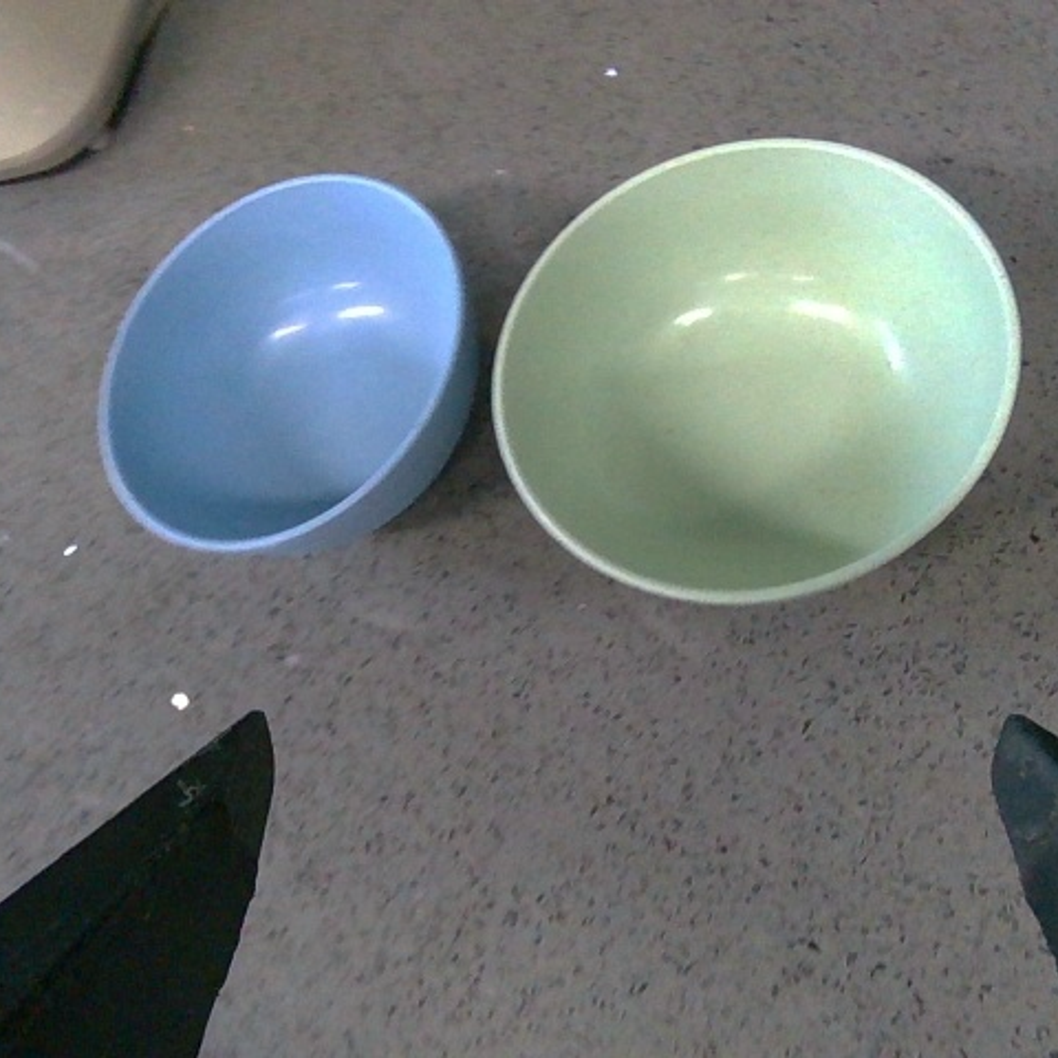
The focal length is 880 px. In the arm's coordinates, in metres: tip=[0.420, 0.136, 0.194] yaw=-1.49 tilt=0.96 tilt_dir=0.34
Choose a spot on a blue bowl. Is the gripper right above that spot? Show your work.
Blue bowl: pixel (287, 391)
Spot straight below the gripper: (770, 834)
Offset right in the image ≈ -0.159 m
Offset up in the image ≈ 0.158 m
Image right, in the arm's axes = (cos(yaw), sin(yaw)) = (cos(-1.49), sin(-1.49)) = (0.081, -0.997)
Image up, in the arm's axes = (-sin(yaw), cos(yaw)) = (0.997, 0.081)
Move = offset right × image right + offset up × image up = -0.159 × (0.081, -0.997) + 0.158 × (0.997, 0.081) = (0.145, 0.171) m
New position = tip + move = (0.420, 0.136) + (0.145, 0.171) = (0.565, 0.307) m
Length of the move = √(0.145² + 0.171²) = 0.224 m
Lined up (within 0.02 m)? 0.224 ≥ 0.02, so no
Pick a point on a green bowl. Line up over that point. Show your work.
Green bowl: pixel (757, 358)
Spot straight below the gripper: (770, 834)
Offset right in the image ≈ 0.010 m
Offset up in the image ≈ 0.142 m
Image right, in the arm's axes = (cos(yaw), sin(yaw)) = (cos(-1.49), sin(-1.49)) = (0.081, -0.997)
Image up, in the arm's axes = (-sin(yaw), cos(yaw)) = (0.997, 0.081)
Move = offset right × image right + offset up × image up = 0.010 × (0.081, -0.997) + 0.142 × (0.997, 0.081) = (0.142, 0.002) m
New position = tip + move = (0.420, 0.136) + (0.142, 0.002) = (0.562, 0.138) m
Length of the move = √(0.142² + 0.002²) = 0.142 m
Lined up before moving (within 0.02 m)? 0.142 ≥ 0.02, so no
